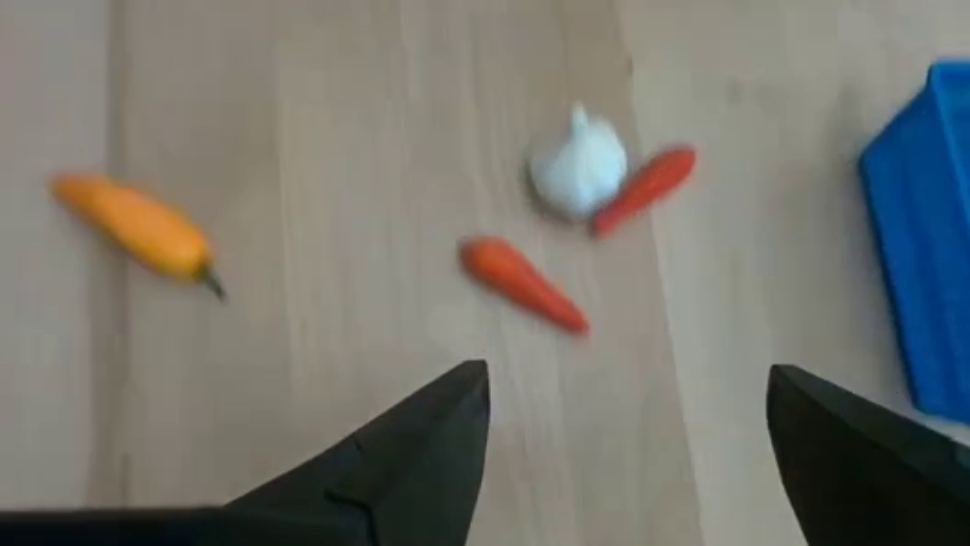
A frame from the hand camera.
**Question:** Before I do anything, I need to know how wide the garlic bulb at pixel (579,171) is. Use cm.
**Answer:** 3.6 cm

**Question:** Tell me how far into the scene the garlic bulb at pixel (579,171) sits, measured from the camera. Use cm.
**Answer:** 21.5 cm

